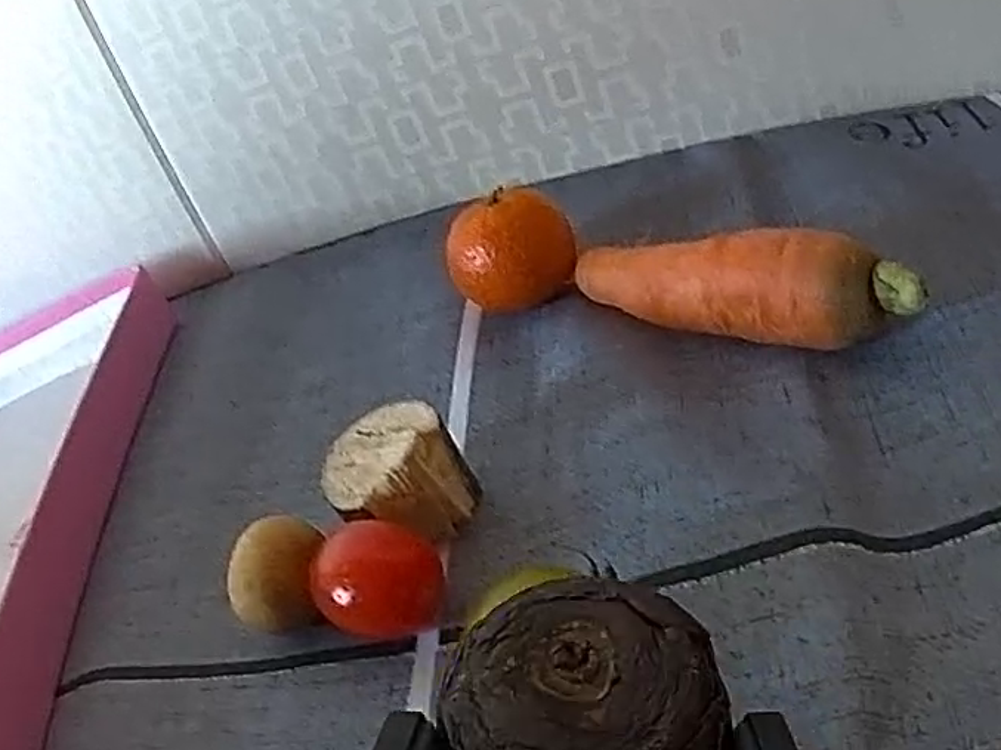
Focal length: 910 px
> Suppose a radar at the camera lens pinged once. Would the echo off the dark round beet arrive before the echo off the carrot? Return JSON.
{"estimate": "yes"}
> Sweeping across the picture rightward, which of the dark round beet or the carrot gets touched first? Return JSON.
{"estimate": "the dark round beet"}
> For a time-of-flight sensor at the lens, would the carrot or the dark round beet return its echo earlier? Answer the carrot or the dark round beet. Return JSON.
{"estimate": "the dark round beet"}
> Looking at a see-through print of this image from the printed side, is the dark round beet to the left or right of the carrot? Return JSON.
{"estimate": "left"}
